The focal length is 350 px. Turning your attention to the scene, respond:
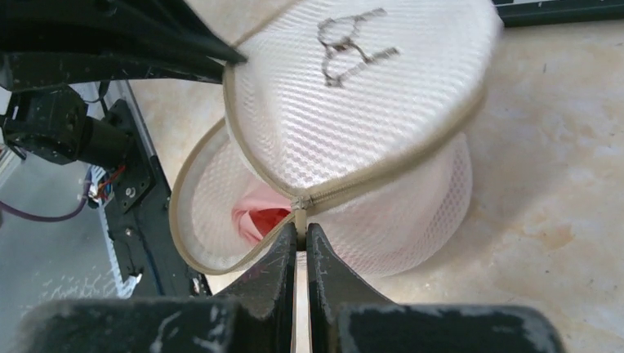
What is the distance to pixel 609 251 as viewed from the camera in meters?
0.21

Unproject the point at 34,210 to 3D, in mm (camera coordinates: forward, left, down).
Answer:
(631, 500, 61)

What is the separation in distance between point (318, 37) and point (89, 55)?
4.88 inches

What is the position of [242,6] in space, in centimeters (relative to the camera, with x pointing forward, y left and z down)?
(48.0, 9.5, -23.1)

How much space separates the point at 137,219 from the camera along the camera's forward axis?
467 mm

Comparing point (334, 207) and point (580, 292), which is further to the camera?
point (580, 292)

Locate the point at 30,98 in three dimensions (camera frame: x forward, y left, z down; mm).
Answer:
(403, 322, -89)

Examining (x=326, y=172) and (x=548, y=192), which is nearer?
(x=326, y=172)

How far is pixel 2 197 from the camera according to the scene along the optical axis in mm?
723

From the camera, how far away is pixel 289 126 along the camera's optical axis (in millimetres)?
180

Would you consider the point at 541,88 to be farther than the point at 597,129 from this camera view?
Yes

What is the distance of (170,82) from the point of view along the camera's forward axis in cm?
52.4

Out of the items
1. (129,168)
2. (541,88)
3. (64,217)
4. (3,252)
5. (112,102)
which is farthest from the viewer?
(3,252)

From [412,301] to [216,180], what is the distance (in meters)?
0.17

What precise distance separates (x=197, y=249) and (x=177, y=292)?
0.757ft

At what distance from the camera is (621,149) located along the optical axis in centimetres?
22.6

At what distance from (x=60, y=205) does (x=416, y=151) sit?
0.64 metres

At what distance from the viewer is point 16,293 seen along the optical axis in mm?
580

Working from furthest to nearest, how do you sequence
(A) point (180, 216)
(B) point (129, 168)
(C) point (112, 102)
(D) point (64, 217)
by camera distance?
(C) point (112, 102) → (D) point (64, 217) → (B) point (129, 168) → (A) point (180, 216)

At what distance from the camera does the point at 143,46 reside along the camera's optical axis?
0.20 metres

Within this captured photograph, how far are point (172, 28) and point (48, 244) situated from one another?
21.25 inches

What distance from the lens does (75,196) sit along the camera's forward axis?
1.863 ft

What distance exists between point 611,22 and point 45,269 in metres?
0.75
